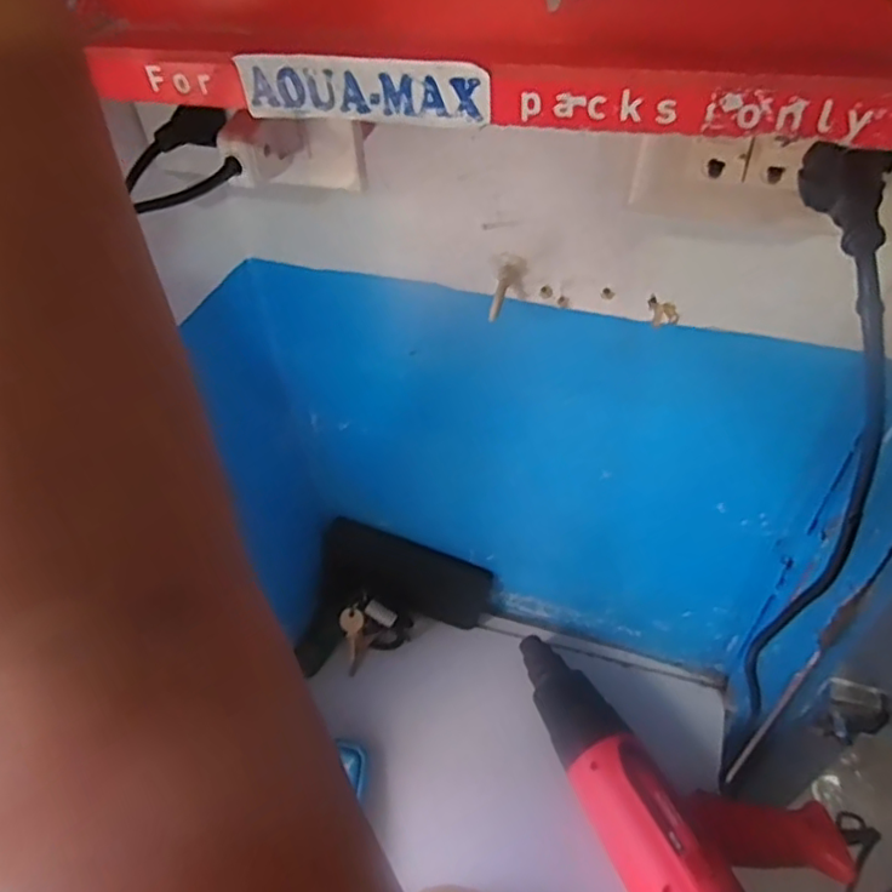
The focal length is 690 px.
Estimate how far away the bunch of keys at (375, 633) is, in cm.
67.3
